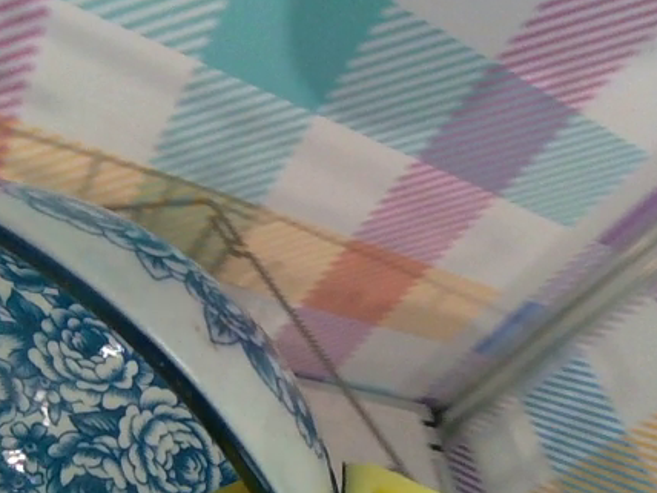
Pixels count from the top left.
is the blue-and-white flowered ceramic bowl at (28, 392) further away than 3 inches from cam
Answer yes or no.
Yes.
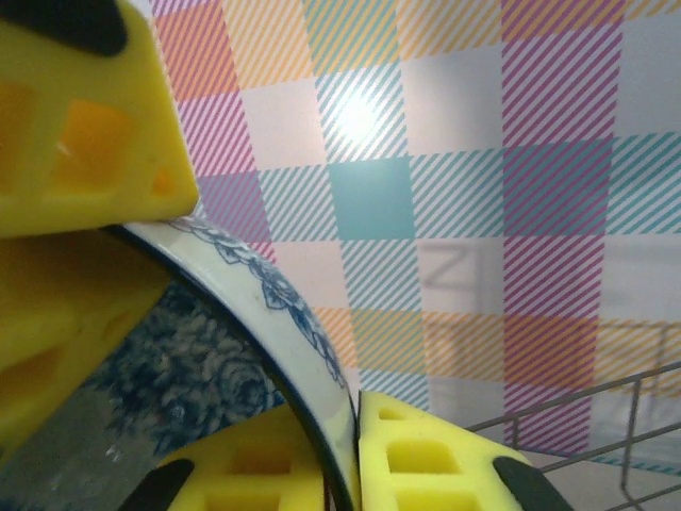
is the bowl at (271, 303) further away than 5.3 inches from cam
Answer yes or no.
No.
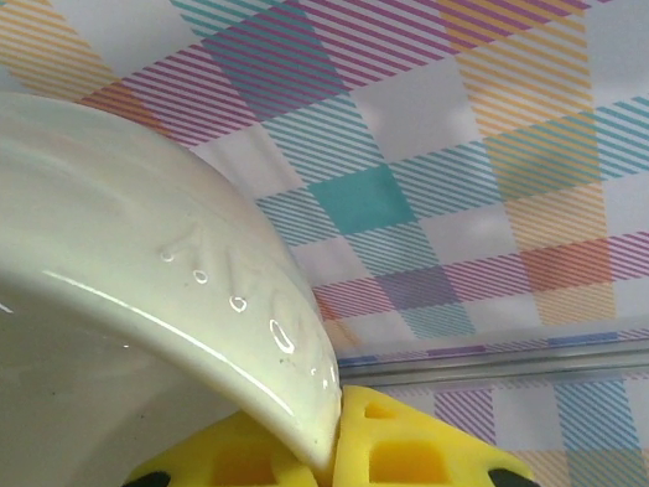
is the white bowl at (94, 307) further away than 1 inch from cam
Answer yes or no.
Yes.
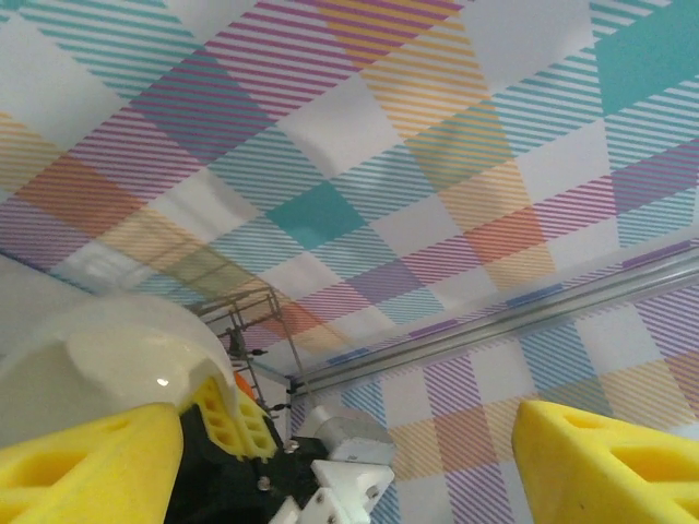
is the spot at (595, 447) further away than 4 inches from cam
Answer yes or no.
No.
